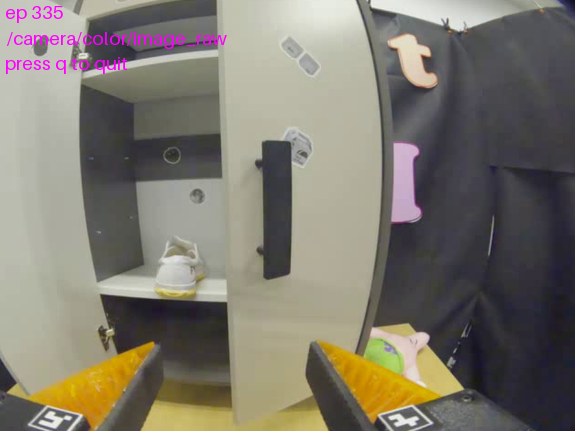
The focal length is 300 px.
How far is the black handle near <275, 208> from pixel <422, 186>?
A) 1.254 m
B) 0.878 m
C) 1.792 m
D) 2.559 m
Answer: B
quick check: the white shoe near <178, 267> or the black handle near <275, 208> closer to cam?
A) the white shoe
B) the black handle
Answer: B
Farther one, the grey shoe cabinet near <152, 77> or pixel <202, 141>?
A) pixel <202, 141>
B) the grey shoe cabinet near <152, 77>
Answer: A
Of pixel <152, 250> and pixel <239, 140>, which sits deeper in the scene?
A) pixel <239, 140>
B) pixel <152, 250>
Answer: B
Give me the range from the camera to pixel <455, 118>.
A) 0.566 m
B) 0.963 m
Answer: B
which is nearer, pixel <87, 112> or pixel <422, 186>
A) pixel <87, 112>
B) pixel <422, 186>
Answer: A
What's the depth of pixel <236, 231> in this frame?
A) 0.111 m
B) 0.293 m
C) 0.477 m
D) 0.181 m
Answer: B
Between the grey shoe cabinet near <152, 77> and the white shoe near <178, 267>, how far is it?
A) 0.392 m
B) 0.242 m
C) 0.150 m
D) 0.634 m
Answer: A
